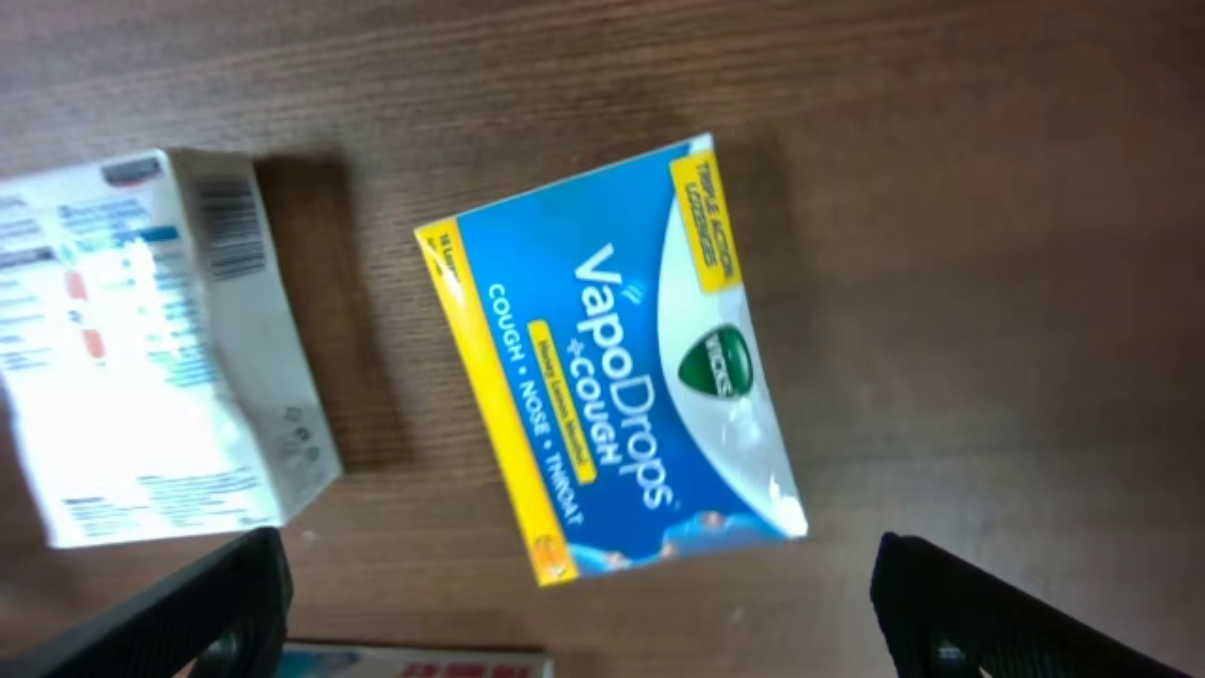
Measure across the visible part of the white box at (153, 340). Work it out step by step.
True size ≈ 10.6 cm
Edges: (114, 158), (194, 533)
Apparent size = √((194 - 114)² + (533 - 158)²) = 383 px
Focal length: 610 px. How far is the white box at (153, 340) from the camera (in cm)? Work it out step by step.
Depth = focal length × true size / apparent size = 610 × 10.6 / 383 = 16.9 cm
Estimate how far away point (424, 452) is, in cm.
20.7
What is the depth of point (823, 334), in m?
0.186
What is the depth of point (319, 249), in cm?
19.4
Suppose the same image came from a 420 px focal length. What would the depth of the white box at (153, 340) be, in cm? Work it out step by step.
Depth = focal length × true size / apparent size = 420 × 10.6 / 383 = 11.6 cm
